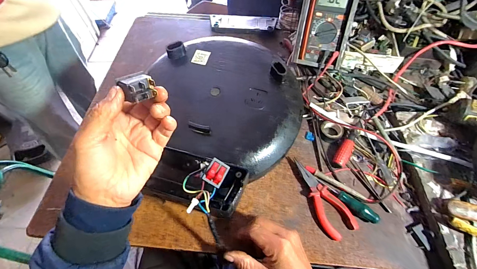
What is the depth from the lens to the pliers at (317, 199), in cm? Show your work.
Opposite edges: (298, 161), (349, 228)
Physical size parallel to the image plane ~ 14.4 cm
Apparent size = sqrt((349 - 298)**2 + (228 - 161)**2) = 84 px
Focal length ~ 240 px
Depth = focal length * physical size / apparent size = 240 * 14.4 / 84 = 41.1 cm
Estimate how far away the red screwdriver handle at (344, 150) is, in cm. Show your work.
Opposite edges: (355, 129), (336, 167)
Physical size parallel to the image plane ~ 8.0 cm
Apparent size = sqrt((355 - 336)**2 + (167 - 129)**2) = 42 px
Depth = focal length * physical size / apparent size = 240 * 8.0 / 42 = 45.7 cm
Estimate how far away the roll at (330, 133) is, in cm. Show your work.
Opposite edges: (320, 131), (344, 131)
Physical size parallel to the image plane ~ 4.7 cm
Apparent size = 344 - 320 = 24 px
Depth = focal length * physical size / apparent size = 240 * 4.7 / 24 = 47.0 cm
